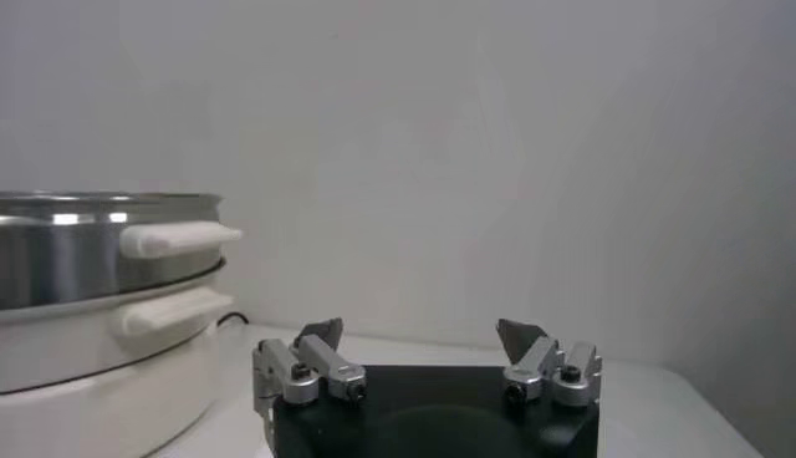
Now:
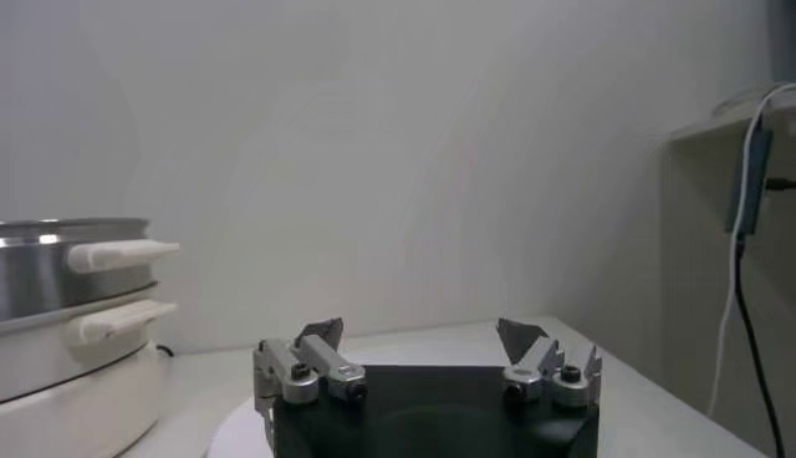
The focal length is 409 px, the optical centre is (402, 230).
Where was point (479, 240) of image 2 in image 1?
[594, 264]
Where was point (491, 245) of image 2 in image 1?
[609, 273]
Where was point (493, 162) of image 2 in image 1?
[631, 171]
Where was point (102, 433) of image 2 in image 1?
[141, 427]
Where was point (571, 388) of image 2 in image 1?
on the gripper
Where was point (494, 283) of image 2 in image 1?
[604, 318]
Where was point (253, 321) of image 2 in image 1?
[325, 306]
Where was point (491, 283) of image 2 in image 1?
[600, 317]
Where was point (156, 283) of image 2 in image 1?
[221, 266]
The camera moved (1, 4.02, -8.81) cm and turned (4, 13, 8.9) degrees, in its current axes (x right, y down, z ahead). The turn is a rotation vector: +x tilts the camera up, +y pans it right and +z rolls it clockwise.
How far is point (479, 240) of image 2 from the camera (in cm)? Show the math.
Same point in image 1: (594, 264)
Lens distortion: small
Without the rotation = (594, 264) rotated by (-4, -13, -8.9) degrees = (496, 268)
Parallax in y = 268 - 240 = 28 px
Pixels from centre = 268 - 230 = 38 px
Depth = (focal length * move down - pixels from centre * move ahead) / parallax = (409 * 4.02 - 38 * (-8.81)) / 28 = (1644.18 - (-334.78)) / 28 = 1978.96 / 28 = 70.7 cm
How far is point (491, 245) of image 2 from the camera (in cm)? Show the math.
Same point in image 1: (609, 273)
Lens distortion: small
Without the rotation = (609, 273) rotated by (-4, -13, -8.9) degrees = (510, 274)
Parallax in y = 274 - 245 = 29 px
Pixels from centre = 274 - 230 = 44 px
Depth = (focal length * move down - pixels from centre * move ahead) / parallax = (409 * 4.02 - 44 * (-8.81)) / 29 = (1644.18 - (-387.64)) / 29 = 2031.82 / 29 = 70.1 cm
